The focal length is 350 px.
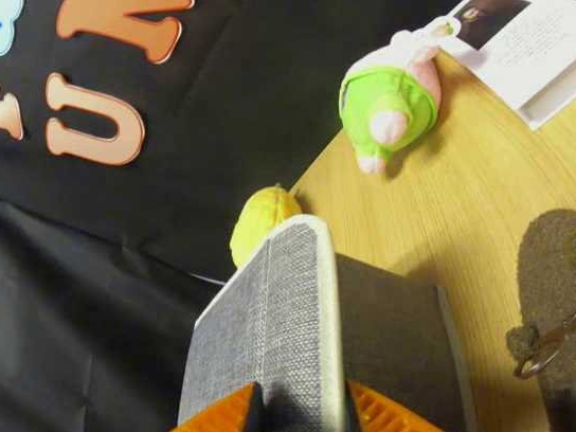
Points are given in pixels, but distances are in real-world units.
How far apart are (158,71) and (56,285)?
2.721 feet

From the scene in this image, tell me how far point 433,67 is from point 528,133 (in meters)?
0.152

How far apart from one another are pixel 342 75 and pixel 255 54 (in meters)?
0.180

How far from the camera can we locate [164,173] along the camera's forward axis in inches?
35.75

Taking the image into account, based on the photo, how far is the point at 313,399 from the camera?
0.115 m

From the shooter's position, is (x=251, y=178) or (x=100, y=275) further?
(x=100, y=275)

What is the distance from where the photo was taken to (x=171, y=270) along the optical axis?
1.141 m

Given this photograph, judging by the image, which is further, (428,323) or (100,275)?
(100,275)

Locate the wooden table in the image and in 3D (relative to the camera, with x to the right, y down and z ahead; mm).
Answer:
(462, 197), at (170, -23, 310)

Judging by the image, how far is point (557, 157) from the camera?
21.7 centimetres

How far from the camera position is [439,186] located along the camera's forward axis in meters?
0.348

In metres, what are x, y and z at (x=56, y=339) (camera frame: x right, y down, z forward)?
(-0.740, 0.426, 0.854)

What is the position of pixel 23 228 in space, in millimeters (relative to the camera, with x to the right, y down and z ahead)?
(-947, 26, 982)

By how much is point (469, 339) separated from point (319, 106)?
2.034ft

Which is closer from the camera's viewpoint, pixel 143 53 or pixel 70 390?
pixel 143 53

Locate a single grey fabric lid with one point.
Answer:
(275, 354)

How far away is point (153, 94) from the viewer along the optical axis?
711 millimetres

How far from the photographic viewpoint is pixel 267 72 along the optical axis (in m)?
0.658

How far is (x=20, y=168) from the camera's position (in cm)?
89.3
